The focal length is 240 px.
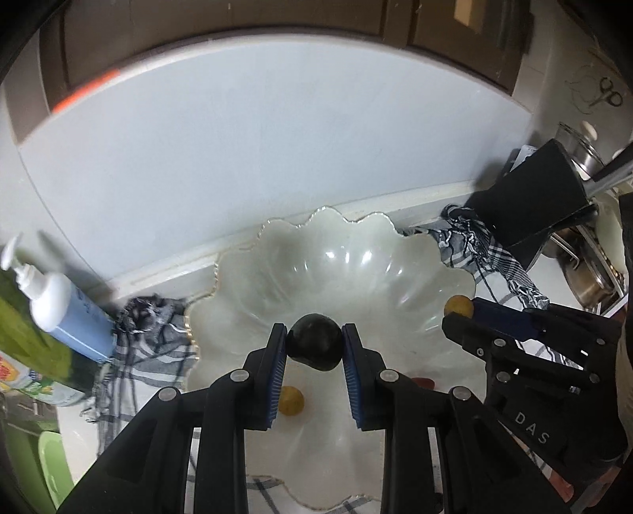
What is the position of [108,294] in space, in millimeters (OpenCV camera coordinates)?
(-241, 30, 209)

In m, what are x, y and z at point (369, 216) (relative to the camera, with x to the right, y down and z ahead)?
(0.063, -0.060, 0.266)

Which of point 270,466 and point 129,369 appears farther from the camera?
point 129,369

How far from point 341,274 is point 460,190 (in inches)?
11.46

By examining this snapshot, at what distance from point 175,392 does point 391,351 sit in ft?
0.710

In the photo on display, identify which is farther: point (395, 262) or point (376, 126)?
point (395, 262)

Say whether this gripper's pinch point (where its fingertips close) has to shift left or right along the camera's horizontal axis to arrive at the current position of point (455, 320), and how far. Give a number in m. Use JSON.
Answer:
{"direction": "right", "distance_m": 0.089}

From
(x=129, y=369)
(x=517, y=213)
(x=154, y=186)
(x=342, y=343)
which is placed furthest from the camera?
(x=517, y=213)

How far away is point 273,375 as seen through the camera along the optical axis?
0.269 ft

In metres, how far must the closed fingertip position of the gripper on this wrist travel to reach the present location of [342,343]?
0.022

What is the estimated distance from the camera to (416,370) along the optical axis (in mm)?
219

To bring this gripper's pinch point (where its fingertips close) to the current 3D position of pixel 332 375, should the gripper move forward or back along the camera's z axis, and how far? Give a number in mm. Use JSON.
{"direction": "forward", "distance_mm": 88}

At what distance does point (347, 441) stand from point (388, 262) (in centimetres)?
19.5

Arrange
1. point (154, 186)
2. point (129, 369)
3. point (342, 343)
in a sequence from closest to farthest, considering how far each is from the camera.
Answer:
1. point (342, 343)
2. point (154, 186)
3. point (129, 369)

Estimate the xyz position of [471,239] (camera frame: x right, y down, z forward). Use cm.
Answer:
(26.3, -4.9, 34.3)

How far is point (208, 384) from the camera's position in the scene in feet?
0.532

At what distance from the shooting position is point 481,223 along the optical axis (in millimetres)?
329

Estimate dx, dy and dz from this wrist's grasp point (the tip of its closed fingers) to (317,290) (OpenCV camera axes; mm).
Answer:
(4, -11, 138)

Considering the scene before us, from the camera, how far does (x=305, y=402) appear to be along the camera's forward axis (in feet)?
0.656

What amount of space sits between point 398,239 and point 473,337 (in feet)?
0.549

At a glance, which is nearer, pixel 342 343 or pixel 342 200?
pixel 342 343

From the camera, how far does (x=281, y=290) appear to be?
25.5 cm

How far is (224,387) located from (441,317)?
234mm

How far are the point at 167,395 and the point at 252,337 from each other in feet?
0.545

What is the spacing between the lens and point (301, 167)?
0.729ft

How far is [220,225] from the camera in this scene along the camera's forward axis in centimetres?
23.4

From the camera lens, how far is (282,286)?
0.255 meters
